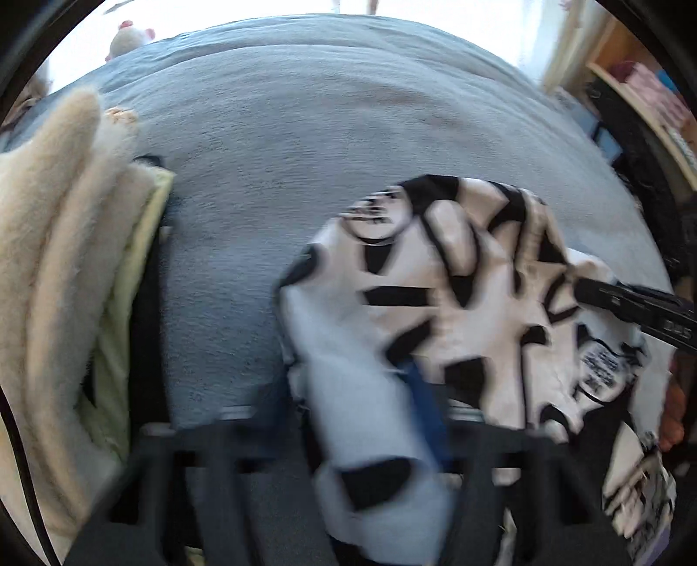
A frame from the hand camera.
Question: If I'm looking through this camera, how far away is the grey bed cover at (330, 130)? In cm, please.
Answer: About 15.3cm.

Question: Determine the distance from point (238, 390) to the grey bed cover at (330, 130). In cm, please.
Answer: About 16.1cm.

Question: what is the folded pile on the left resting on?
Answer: it's resting on the grey bed cover.

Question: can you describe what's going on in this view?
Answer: a black and white patterned cloth is bunched up on a soft grey-blue bed cover, with the dark gripper jaws blurry at the bottom and another black tool reaching in from the right. a stack of folded fabrics in cream, light green and black sits on the left. there's bright light at the back and a shelf with some things on it at the top right.

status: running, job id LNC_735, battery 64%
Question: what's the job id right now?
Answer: the job id is LNC_735.

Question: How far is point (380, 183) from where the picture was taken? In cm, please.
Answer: About 14.5cm.

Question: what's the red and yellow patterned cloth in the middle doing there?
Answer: the patterned cloth in the middle is actually black and white, not red and yellow, and it's just lying there bunched up.

